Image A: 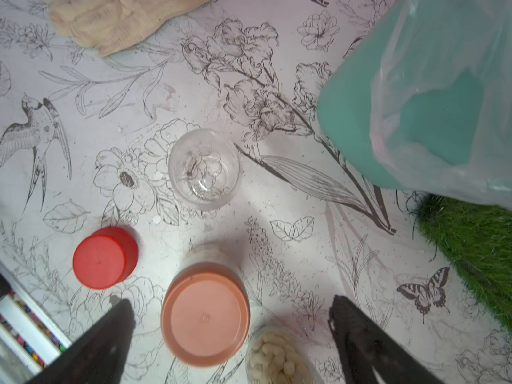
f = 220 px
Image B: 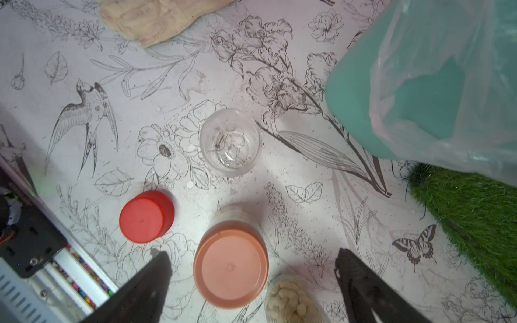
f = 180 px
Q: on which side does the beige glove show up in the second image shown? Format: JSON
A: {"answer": "left"}
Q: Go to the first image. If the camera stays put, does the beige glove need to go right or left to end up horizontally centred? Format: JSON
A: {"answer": "right"}
